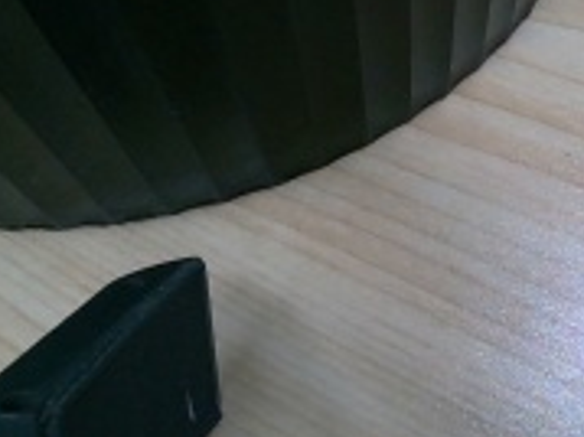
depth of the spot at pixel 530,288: 10 cm
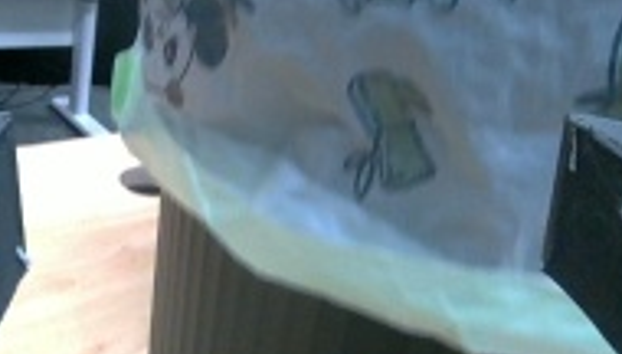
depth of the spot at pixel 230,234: 20 cm
